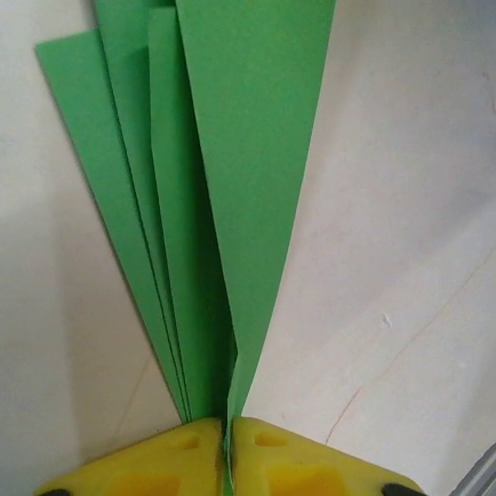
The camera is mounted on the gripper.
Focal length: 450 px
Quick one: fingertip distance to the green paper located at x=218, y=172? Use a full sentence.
The separation between the fingertips and the green paper located at x=218, y=172 measures 5.6 cm.
